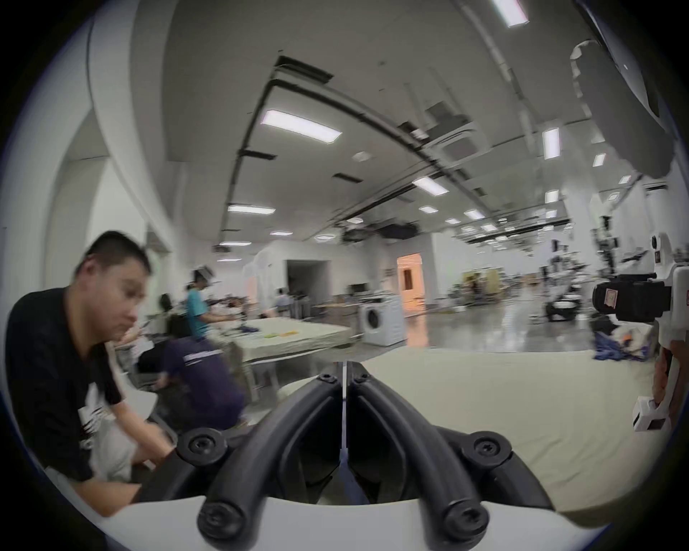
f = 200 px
closer to camera (the spot at (447, 163) vs the spot at (470, 297)):
the spot at (447, 163)
the spot at (443, 344) camera distance:
2.85 m
sensor-to-spot at (443, 168) distance:
4.25 m
extra camera distance the spot at (280, 174) compared to the spot at (395, 297):
0.67 m
camera range to the spot at (394, 338):
3.38 m
